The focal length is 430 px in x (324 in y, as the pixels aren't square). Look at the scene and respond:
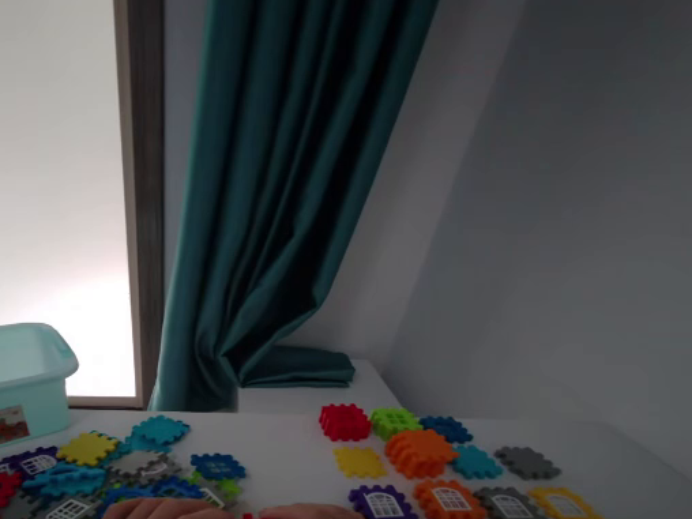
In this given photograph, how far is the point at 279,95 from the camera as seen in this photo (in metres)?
0.81

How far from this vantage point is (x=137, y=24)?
82.9 centimetres

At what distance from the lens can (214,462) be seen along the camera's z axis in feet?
1.28

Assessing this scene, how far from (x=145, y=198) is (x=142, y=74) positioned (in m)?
0.30

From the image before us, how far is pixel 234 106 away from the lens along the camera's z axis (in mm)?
791

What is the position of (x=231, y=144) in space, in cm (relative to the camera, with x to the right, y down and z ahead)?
(-21.1, -27.6, 80.8)

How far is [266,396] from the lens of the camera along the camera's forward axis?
975mm

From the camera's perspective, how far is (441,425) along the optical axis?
56.8 cm

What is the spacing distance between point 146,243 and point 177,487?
805mm

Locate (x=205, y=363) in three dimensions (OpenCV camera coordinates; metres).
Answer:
(-0.362, 0.362, 1.043)

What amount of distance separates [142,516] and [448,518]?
29.9cm

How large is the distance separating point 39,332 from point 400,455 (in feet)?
1.55

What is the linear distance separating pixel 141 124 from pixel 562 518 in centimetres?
107.0

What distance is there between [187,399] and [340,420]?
2.393 ft

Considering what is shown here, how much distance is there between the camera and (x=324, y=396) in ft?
3.33

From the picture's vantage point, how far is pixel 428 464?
18.16 inches

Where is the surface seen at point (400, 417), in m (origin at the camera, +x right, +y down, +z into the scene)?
(0.073, 0.270, 0.548)

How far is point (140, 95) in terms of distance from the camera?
87.0cm
